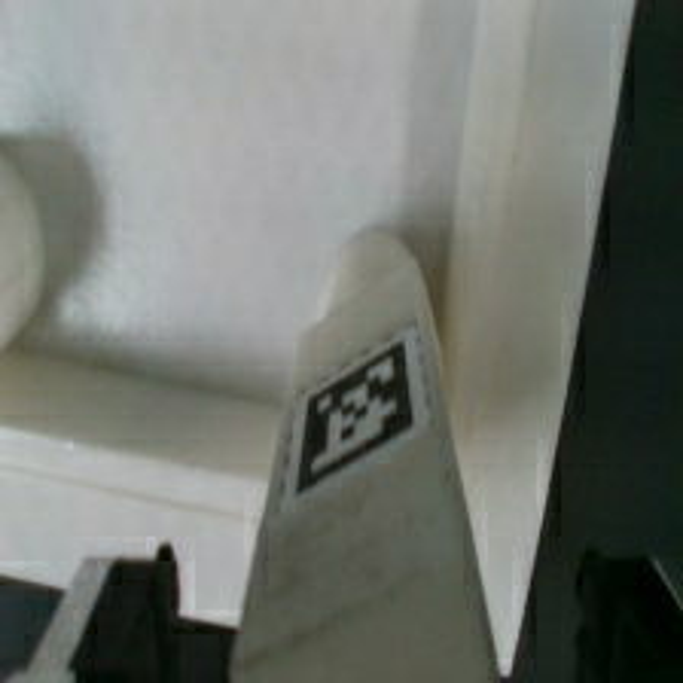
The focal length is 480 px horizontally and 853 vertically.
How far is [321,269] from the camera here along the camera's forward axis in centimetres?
14.1

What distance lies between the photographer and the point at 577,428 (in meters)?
0.151

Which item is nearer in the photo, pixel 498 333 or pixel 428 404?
pixel 428 404

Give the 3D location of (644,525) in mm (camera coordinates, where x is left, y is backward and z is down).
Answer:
(-98, -158, 35)

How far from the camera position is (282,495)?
80mm

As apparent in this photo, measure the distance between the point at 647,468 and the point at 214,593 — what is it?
135 millimetres

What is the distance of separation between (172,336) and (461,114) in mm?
92

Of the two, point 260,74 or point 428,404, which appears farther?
point 260,74

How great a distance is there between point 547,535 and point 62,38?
16.7cm

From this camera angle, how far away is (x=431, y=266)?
0.140m

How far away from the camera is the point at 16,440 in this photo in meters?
0.128

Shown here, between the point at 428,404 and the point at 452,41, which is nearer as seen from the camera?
the point at 428,404

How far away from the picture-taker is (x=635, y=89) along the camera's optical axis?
0.428 ft

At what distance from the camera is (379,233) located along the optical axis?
13.7 cm

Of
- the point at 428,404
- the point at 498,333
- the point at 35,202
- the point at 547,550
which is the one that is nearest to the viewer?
the point at 428,404

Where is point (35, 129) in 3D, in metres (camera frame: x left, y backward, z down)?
(0.087, -0.135, -0.032)

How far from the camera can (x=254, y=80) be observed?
131 mm

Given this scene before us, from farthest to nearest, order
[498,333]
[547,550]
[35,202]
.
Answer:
[547,550], [35,202], [498,333]

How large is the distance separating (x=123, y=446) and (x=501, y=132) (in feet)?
0.345

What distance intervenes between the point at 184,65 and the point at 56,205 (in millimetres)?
45

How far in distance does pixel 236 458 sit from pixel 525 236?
0.081 meters

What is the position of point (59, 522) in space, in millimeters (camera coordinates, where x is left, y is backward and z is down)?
(78, -131, 29)

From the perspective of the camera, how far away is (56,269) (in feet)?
0.468
